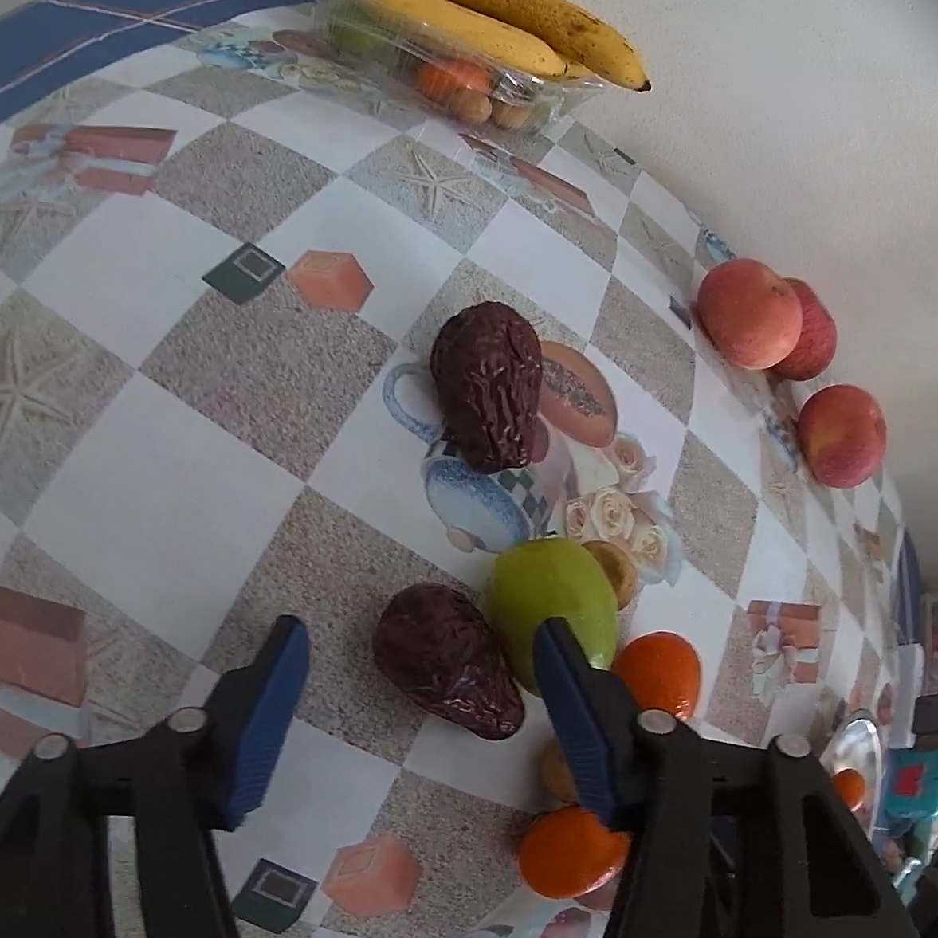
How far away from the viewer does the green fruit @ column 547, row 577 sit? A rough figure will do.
Maybe 13 centimeters.

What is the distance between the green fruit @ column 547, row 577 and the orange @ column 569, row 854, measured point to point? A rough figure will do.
Close to 9 centimeters.

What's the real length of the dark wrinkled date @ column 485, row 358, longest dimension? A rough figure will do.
5 centimeters or so.

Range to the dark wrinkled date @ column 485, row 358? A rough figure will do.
About 14 centimeters.

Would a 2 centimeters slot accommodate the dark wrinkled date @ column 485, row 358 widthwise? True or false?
false

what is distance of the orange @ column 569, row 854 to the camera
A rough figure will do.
It's roughly 11 centimeters from the lens.

